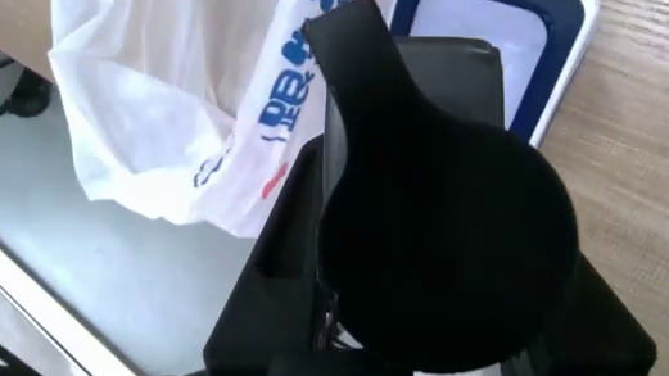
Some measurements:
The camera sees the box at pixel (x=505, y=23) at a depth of 7.2 in.
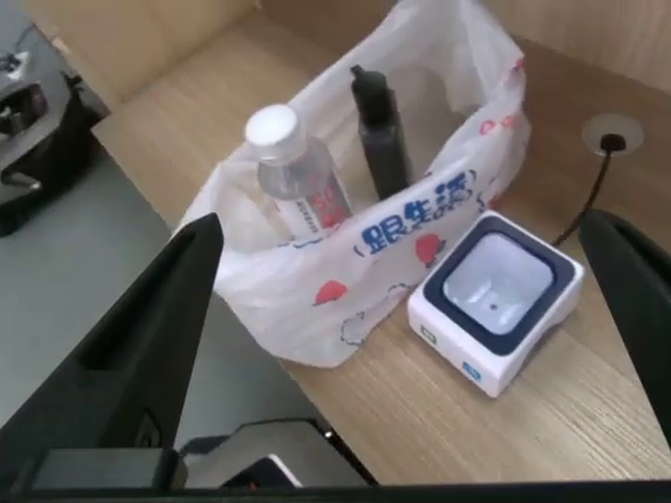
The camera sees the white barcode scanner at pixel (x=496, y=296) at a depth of 13.3 in.
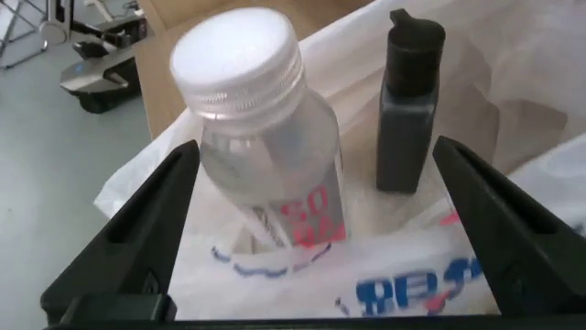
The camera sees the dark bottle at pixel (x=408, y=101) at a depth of 7.4 in.
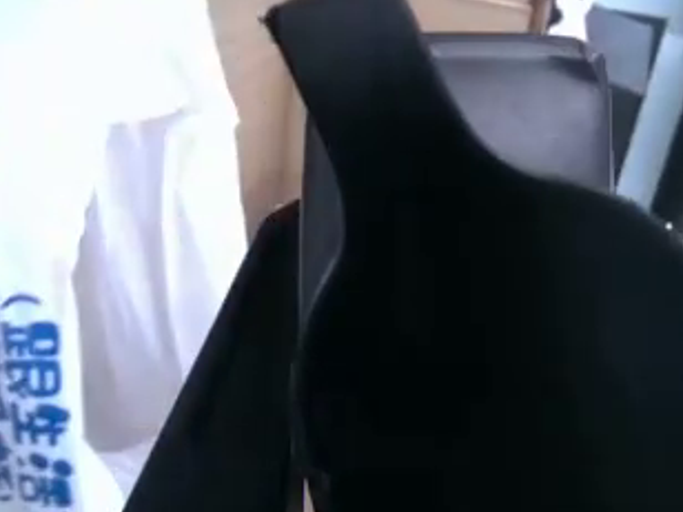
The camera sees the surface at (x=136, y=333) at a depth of 18.2 in.
